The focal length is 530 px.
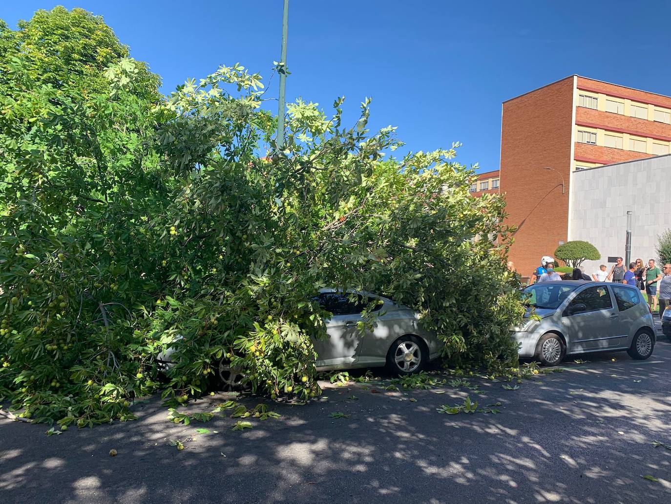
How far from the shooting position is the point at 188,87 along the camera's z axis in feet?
24.2

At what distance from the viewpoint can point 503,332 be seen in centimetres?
816

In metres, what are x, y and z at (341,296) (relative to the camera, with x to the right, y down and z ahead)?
(0.08, 0.62, 7.43)

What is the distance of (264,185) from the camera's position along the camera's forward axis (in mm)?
6457

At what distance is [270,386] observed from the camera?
615 centimetres

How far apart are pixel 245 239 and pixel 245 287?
60cm

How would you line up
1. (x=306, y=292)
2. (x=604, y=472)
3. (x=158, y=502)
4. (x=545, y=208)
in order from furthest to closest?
1. (x=545, y=208)
2. (x=306, y=292)
3. (x=604, y=472)
4. (x=158, y=502)

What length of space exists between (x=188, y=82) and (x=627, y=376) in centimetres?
799

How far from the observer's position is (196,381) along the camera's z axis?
6.13 m

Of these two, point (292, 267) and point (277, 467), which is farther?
point (292, 267)

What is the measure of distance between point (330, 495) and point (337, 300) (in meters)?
3.67

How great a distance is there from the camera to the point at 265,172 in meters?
6.53

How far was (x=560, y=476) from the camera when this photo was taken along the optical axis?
14.3ft

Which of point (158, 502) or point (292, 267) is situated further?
point (292, 267)

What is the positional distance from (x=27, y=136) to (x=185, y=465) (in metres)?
4.99

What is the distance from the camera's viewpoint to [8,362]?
616 cm

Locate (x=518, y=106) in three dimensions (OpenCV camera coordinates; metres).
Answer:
(18.58, -14.73, 53.88)

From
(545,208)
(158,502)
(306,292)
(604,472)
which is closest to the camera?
(158,502)

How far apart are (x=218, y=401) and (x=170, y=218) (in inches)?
89.5

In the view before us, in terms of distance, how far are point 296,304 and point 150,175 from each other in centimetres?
259

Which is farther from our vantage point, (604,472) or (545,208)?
(545,208)

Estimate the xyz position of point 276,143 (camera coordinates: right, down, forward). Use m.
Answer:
(-0.86, -1.58, 7.72)

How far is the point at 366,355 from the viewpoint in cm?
753
